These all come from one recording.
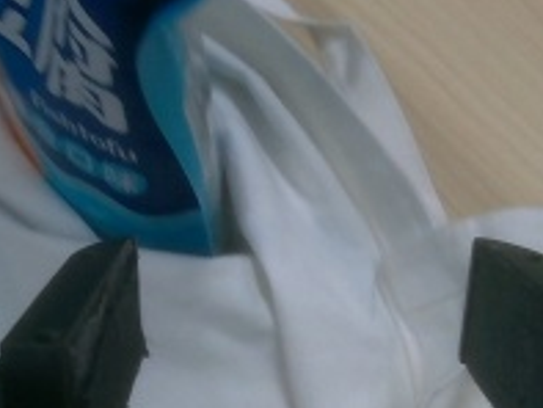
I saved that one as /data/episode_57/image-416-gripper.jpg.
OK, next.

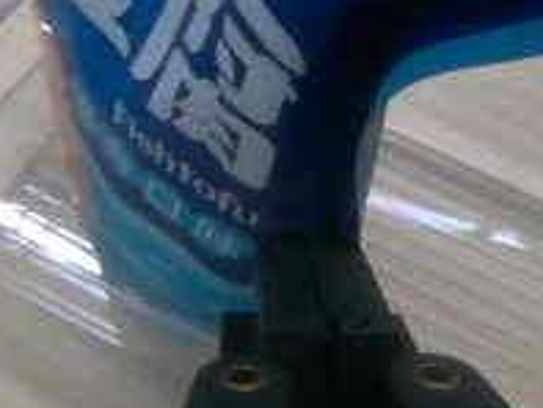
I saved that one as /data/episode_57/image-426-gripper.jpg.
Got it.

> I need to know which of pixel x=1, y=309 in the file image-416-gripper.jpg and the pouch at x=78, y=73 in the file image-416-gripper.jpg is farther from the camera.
pixel x=1, y=309 in the file image-416-gripper.jpg
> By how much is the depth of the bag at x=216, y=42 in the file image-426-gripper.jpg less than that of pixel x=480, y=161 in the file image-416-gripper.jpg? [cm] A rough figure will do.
20
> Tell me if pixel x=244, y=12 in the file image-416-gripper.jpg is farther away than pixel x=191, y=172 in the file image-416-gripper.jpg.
Yes
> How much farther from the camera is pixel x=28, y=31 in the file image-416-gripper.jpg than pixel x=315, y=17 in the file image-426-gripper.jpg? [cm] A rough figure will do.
5
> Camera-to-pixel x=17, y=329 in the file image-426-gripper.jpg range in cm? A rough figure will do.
22
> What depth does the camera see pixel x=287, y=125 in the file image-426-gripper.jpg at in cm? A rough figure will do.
11
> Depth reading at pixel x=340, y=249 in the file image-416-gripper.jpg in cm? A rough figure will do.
23
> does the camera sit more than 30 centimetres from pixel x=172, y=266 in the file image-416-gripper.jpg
No
